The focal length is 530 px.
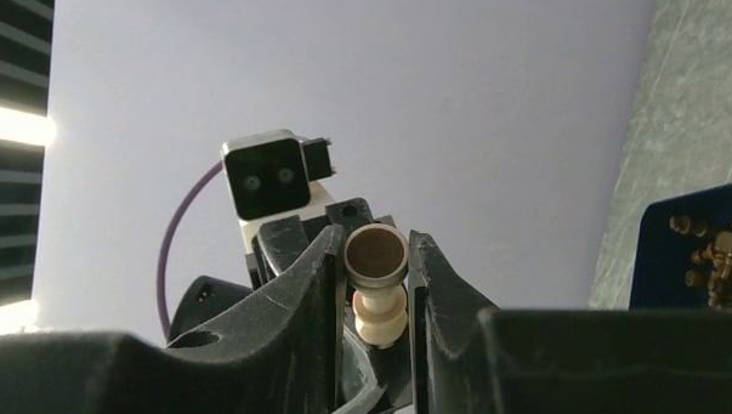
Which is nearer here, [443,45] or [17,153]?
[443,45]

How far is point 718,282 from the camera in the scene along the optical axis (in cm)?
37.7

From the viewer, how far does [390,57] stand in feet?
2.443

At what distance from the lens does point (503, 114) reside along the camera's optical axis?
734mm

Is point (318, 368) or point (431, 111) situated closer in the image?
point (318, 368)

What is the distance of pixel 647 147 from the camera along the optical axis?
62.4cm

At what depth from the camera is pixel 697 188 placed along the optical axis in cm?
49.1

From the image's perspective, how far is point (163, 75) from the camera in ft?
2.574

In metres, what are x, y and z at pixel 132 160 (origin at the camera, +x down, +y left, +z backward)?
(-0.069, 0.344, -0.801)

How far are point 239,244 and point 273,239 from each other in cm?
54.4

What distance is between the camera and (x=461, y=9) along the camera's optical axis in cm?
72.7

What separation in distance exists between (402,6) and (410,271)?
0.693 meters

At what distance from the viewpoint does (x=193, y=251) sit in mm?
793

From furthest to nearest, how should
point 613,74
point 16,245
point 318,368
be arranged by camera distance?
point 16,245
point 613,74
point 318,368

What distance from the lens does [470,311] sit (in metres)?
0.087

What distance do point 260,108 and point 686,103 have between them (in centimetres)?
55.3

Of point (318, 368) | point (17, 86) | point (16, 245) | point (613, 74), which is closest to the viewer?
point (318, 368)

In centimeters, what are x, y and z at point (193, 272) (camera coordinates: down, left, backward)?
(9.5, 25.0, -79.5)

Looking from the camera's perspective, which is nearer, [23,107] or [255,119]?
[255,119]

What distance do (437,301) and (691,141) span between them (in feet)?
1.770

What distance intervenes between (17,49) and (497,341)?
2.984m

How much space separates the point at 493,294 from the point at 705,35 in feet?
1.394

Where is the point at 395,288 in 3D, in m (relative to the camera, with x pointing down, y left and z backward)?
(0.022, -0.008, -0.147)
